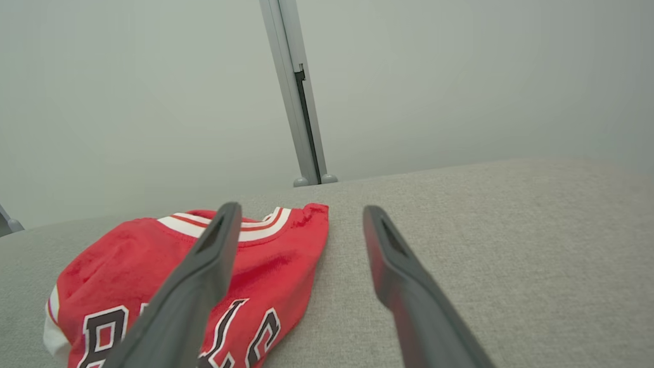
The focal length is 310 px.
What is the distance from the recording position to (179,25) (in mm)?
628

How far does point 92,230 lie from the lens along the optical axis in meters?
0.461

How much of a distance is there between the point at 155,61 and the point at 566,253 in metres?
0.775

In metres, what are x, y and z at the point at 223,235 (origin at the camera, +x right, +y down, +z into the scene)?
(-0.030, 0.015, 0.086)

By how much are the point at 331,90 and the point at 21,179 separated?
0.955 metres

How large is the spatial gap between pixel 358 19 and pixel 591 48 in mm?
436

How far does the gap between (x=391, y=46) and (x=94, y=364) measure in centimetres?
64.6

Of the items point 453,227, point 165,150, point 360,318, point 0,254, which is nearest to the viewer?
point 360,318

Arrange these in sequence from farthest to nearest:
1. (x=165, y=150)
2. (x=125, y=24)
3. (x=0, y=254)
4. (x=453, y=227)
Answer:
(x=165, y=150), (x=125, y=24), (x=0, y=254), (x=453, y=227)

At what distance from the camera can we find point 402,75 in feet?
2.118

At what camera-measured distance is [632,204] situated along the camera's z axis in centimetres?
31.1

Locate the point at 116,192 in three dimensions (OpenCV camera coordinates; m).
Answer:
(-0.597, 0.022, 0.833)

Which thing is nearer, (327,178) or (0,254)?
(0,254)

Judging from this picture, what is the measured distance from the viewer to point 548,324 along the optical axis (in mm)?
210

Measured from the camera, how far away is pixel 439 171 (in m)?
0.442

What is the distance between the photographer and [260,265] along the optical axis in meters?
0.241

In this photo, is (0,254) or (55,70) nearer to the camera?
(0,254)

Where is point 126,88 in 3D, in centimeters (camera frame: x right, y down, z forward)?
(-46.8, -22.3, 69.6)

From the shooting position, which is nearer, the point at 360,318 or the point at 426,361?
the point at 426,361

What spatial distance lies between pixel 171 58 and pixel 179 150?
21.6 centimetres

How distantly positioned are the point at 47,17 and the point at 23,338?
2.350 feet

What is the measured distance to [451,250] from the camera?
0.284 meters

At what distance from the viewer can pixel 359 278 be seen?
26.8 cm
